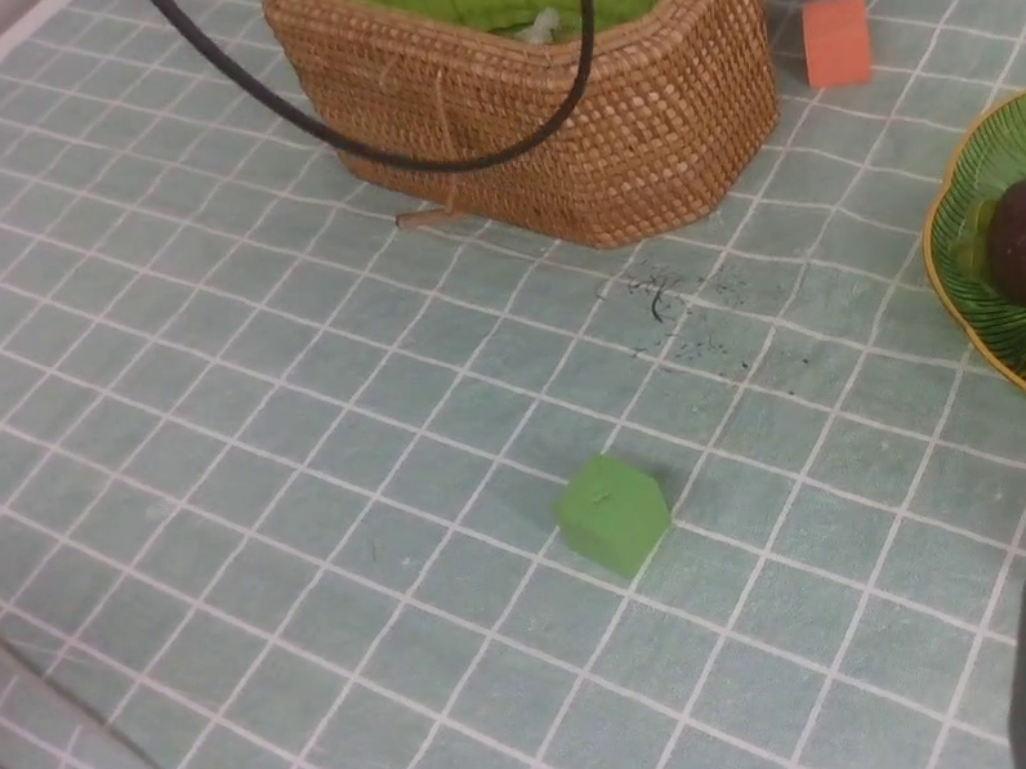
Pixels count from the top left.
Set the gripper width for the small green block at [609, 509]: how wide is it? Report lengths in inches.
1.9 inches
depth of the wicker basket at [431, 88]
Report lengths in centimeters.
58.7 centimeters
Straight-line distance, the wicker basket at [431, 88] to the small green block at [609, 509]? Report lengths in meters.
0.239 meters
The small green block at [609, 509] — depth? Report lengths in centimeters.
50.3 centimeters
